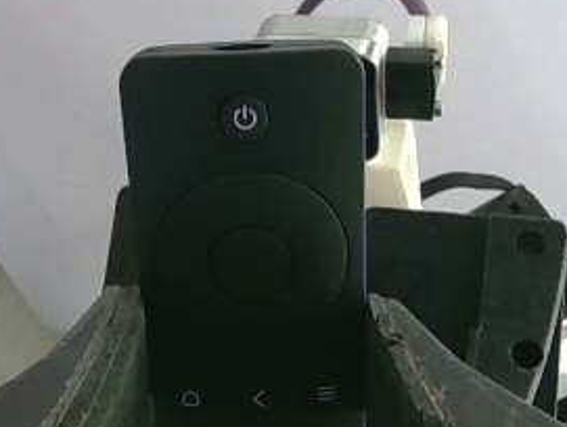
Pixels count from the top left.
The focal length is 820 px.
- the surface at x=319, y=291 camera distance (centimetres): 14
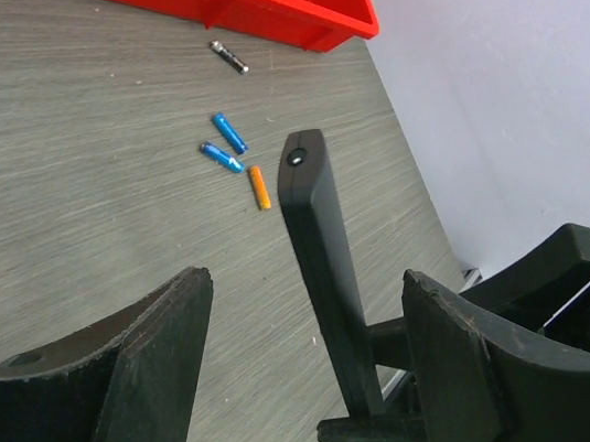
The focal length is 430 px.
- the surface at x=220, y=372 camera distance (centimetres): 34
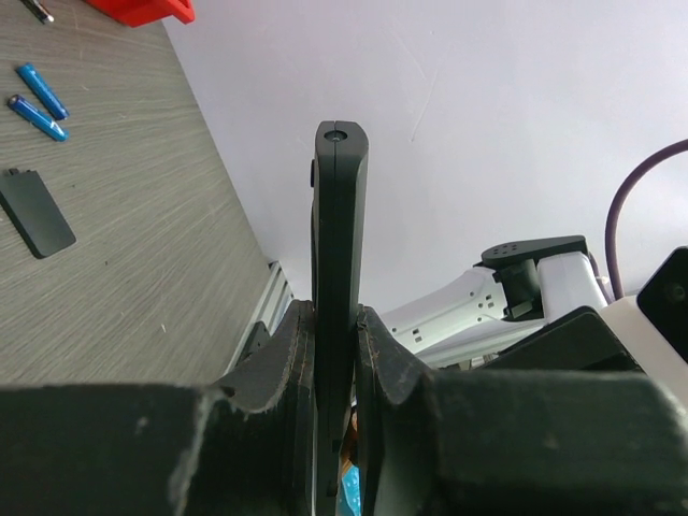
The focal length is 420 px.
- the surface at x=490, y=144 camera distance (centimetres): 72
